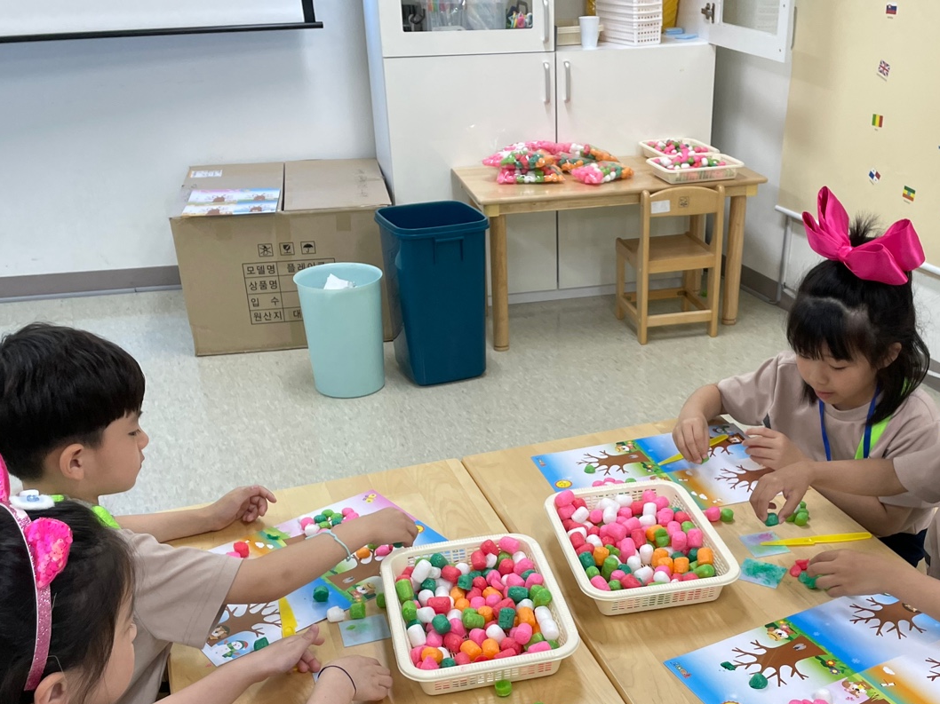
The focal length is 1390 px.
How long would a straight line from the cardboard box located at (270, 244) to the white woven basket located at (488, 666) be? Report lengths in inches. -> Roughly 80.2 in.
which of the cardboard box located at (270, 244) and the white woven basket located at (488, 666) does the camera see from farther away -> The cardboard box.
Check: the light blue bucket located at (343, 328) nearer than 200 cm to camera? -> Nope.
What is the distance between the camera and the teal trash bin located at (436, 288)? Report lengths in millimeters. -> Roughly 3210 mm.
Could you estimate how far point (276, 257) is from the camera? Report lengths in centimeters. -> Roughly 340.2 cm.
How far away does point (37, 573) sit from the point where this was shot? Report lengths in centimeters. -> Roughly 138.3 cm.
